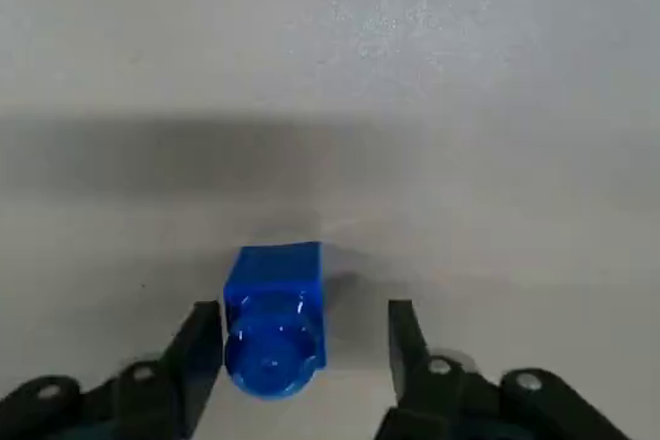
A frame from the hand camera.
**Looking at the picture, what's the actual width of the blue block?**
29 mm

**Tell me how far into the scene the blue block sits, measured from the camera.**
132 mm

